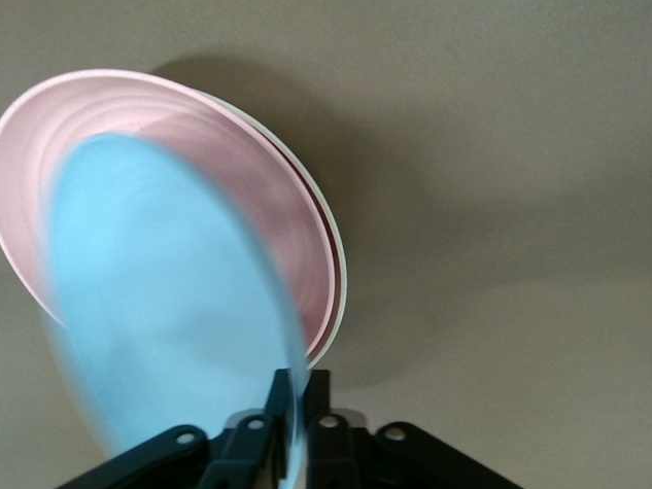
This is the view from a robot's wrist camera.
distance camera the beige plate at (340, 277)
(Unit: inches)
8.7 inches
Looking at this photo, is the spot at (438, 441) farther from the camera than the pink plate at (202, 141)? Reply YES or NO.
NO
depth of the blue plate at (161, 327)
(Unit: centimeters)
20.7 centimeters
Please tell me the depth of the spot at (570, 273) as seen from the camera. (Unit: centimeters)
21.4 centimeters
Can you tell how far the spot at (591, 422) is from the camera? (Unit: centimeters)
24.6 centimeters
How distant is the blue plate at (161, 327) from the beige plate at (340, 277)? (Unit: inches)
3.9 inches
